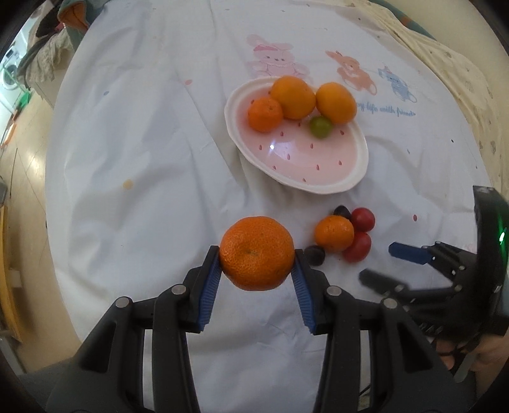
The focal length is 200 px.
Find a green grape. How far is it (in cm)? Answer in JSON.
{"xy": [321, 126], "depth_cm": 23.9}
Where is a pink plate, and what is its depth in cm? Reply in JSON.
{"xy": [317, 165], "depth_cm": 23.8}
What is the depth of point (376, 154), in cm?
25.4
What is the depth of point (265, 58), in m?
0.276
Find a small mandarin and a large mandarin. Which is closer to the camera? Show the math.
Small mandarin: pixel (265, 114), depth ~ 20.8 cm
Large mandarin: pixel (257, 253), depth ~ 10.2 cm
Depths: 10.2 < 20.8
Closer to the camera: large mandarin
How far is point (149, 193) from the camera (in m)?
0.170
